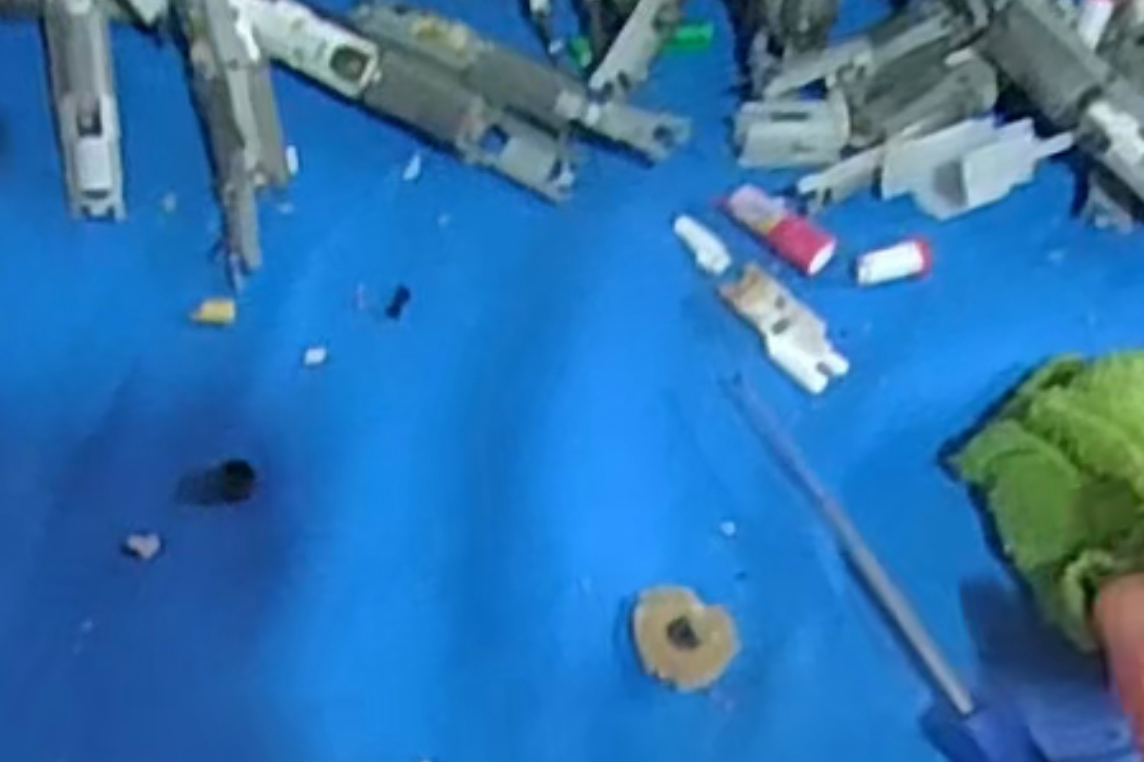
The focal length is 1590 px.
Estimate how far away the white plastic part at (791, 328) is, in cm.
42.7
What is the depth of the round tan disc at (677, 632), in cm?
37.4
